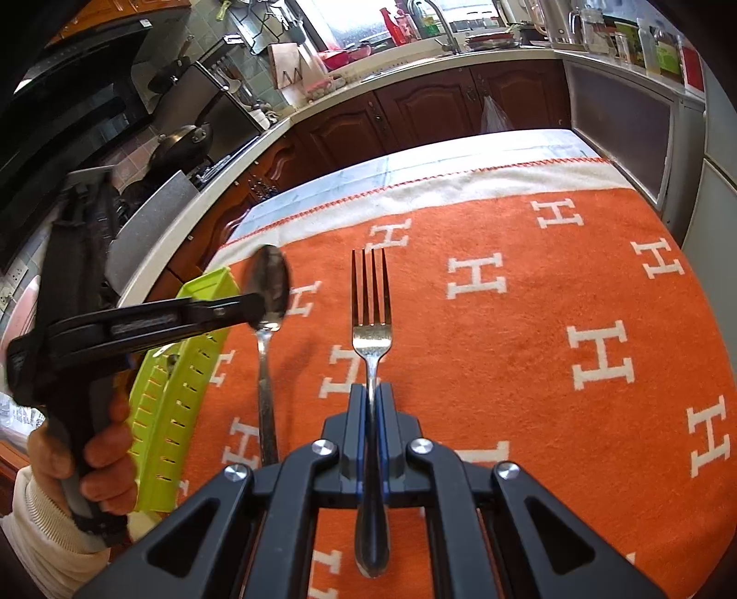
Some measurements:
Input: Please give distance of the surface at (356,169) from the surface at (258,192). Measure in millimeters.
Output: approx 443 mm
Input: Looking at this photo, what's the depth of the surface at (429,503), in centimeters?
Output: Close to 6.4 cm.
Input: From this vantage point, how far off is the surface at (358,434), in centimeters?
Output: About 8.7 cm from the camera.
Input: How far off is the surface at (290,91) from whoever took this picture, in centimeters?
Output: I'd estimate 96.4 cm.
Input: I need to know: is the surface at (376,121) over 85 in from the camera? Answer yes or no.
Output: no
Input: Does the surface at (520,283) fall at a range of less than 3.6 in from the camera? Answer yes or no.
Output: no
